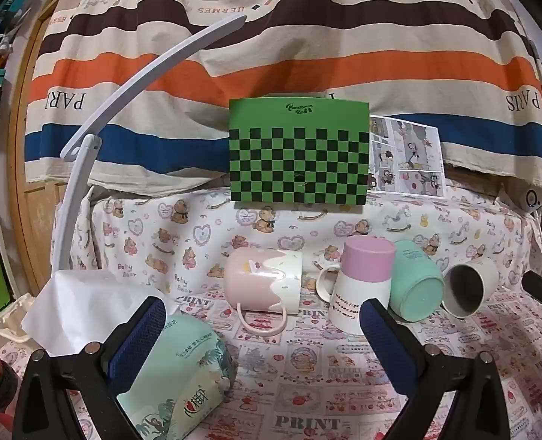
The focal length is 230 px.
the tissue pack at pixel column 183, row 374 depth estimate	5.4 inches
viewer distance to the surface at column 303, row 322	10.6 inches
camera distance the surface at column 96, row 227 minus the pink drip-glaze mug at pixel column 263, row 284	3.2 inches
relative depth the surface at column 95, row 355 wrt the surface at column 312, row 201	-9.0 inches
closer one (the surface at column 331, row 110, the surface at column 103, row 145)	the surface at column 331, row 110
